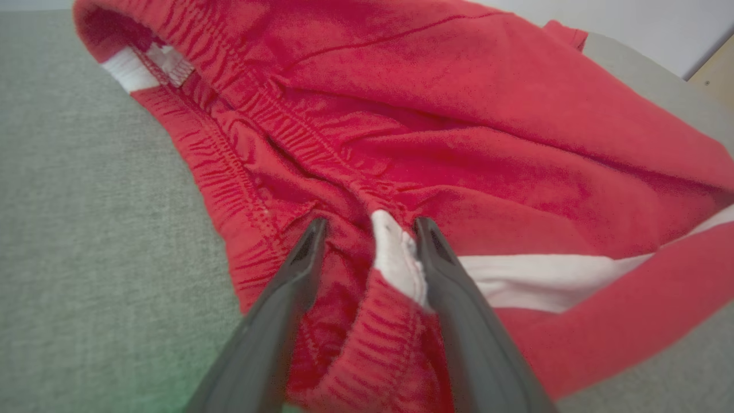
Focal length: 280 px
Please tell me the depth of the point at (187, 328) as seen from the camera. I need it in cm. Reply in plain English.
That's 9cm.
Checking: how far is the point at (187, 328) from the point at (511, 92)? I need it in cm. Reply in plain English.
Best guess: 17cm.
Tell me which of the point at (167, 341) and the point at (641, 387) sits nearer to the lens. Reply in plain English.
Looks like the point at (167, 341).
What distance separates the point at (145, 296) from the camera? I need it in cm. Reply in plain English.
Depth: 9cm.
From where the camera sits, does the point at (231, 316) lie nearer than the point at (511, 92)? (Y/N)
Y
